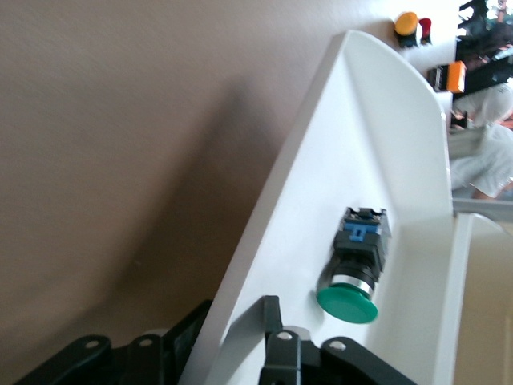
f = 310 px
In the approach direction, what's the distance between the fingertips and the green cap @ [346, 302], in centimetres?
~2.1 centimeters.
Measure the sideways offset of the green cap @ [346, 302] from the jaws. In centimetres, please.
Right 6.3 centimeters.
